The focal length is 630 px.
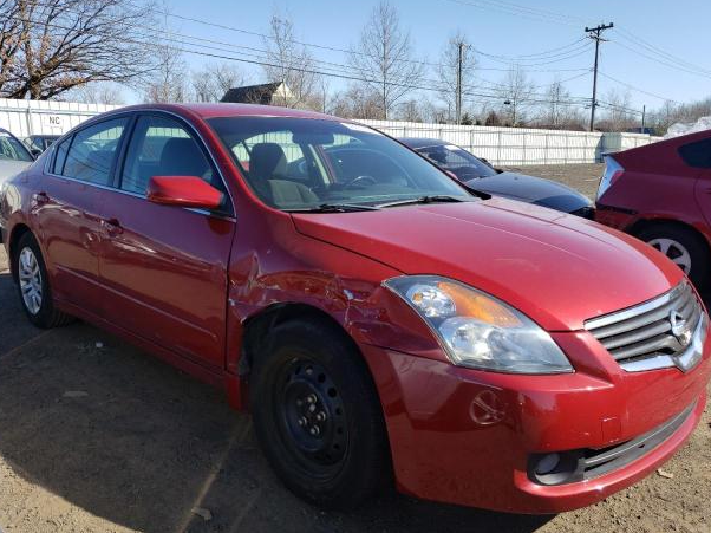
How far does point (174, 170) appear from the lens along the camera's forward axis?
11.2 feet

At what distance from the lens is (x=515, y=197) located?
6.88m

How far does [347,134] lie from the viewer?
12.3 feet

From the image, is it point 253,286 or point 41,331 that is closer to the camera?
point 253,286

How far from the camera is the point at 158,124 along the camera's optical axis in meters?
3.61

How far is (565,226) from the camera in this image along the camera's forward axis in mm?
3031

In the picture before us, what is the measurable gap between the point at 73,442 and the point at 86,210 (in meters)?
1.43

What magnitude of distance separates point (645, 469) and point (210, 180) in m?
2.28

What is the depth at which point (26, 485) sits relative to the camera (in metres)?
2.79

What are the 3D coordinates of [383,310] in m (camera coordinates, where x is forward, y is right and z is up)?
(2.22, 0.10, -0.16)

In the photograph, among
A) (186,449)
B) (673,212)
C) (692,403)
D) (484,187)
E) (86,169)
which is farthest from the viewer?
(484,187)

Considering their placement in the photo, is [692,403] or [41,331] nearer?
[692,403]

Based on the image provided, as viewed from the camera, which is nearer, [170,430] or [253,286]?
[253,286]

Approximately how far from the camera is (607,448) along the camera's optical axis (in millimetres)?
2173

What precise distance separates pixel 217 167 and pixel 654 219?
14.0 feet

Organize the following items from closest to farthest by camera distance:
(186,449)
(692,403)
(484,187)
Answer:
(692,403) → (186,449) → (484,187)

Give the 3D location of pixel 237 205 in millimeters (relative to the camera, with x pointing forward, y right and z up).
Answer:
(2888, -541, 283)

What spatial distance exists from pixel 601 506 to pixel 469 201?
1.63m

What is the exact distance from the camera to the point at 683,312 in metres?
2.56

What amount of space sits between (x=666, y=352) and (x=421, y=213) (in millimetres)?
1193

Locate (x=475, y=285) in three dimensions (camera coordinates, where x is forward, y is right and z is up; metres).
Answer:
(2.22, 0.43, -0.07)

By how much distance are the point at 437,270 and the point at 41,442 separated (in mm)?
2251

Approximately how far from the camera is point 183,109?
3482 millimetres
